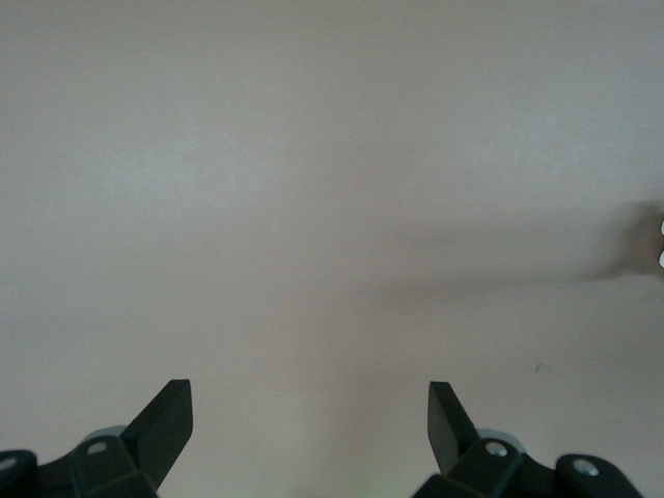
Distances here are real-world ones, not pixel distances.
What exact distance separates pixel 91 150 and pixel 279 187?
0.281 meters

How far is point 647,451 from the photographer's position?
69.2 centimetres

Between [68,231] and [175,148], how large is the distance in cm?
20.8

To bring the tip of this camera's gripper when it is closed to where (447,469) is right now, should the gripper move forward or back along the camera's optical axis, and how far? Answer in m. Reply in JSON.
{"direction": "back", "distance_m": 0.035}

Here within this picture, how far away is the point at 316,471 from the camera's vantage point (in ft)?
2.224

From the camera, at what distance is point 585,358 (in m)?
0.664

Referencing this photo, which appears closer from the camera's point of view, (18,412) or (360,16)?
(360,16)

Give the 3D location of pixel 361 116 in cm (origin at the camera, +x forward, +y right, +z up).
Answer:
(59.4, 3.9, 20.2)

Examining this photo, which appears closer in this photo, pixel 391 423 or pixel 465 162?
pixel 465 162

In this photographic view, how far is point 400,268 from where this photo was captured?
631 millimetres

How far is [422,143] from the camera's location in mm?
603

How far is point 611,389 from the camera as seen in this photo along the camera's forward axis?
2.208ft

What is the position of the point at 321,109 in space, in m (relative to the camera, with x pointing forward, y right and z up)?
(0.591, -0.021, 0.212)

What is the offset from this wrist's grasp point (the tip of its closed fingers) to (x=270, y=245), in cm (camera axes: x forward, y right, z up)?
(45.4, -8.9, 7.5)

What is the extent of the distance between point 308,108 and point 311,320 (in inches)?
12.70

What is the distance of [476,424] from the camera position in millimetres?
676

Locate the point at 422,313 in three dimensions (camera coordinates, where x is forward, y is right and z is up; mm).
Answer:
(643, 140, -97)

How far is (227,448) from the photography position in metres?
0.666

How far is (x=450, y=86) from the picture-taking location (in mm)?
592

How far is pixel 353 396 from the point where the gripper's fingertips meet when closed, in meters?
0.527

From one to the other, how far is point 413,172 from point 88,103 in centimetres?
48.7

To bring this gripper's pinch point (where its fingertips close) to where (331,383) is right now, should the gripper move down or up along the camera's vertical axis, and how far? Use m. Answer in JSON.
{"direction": "down", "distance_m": 0.150}

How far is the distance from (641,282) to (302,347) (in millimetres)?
560

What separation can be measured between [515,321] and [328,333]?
0.304m

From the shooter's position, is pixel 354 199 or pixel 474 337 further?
pixel 474 337
